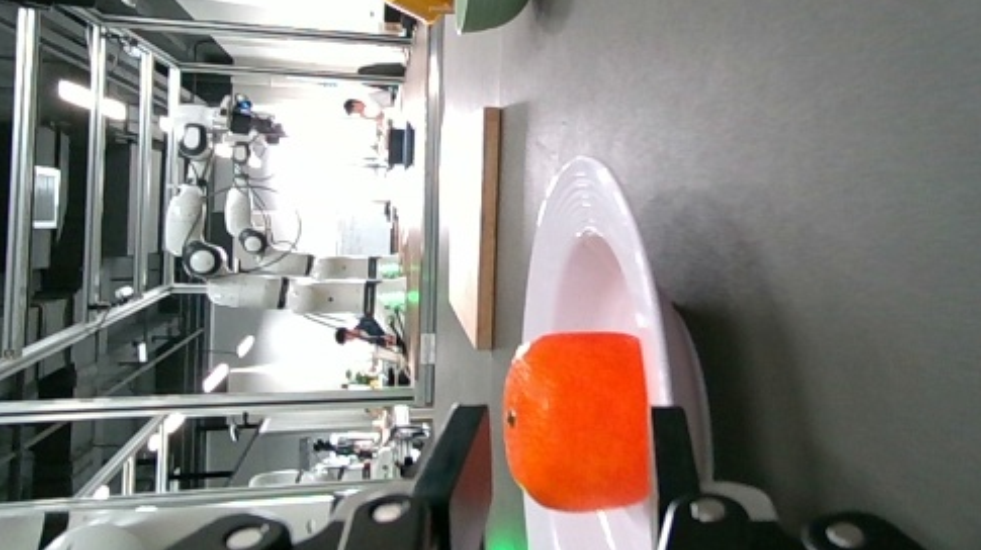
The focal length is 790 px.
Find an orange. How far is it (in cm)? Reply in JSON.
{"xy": [577, 419], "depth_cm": 26.8}
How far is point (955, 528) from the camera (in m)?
0.153
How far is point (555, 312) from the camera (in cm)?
37.1
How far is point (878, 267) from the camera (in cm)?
18.1
